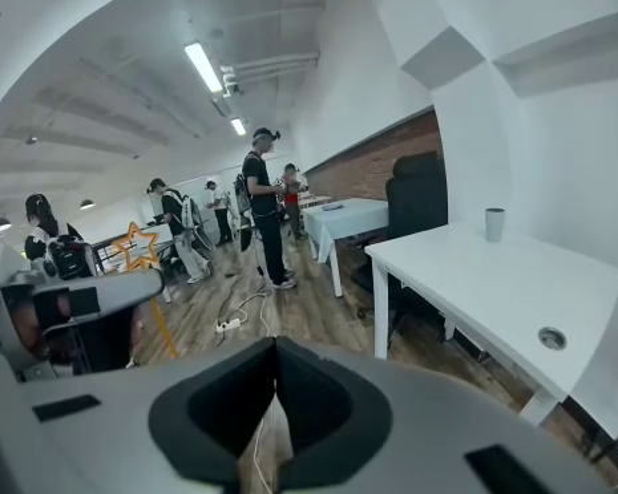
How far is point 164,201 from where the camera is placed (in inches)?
97.71

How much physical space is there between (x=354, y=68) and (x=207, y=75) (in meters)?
1.800

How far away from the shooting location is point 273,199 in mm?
1923

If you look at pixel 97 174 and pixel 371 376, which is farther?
pixel 97 174

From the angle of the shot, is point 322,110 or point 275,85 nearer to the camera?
point 322,110

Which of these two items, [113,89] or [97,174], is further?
[97,174]

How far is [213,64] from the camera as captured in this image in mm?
1731

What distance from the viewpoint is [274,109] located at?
4.173 m

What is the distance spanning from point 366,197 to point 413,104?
144.5 cm

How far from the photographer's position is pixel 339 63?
169.7 cm

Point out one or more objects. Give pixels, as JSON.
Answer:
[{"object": "small grey cup", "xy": [495, 222]}, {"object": "white table", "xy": [516, 288]}]

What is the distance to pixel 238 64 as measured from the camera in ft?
6.105

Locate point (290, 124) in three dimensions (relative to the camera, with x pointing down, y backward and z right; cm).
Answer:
(-347.1, -510.2, -43.9)

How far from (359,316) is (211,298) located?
170.5 centimetres

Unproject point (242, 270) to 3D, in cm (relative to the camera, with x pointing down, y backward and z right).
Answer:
(36.7, -296.7, -101.9)

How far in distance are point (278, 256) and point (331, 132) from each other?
1907 millimetres

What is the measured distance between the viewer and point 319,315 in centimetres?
167.2

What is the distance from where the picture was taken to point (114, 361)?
119 millimetres
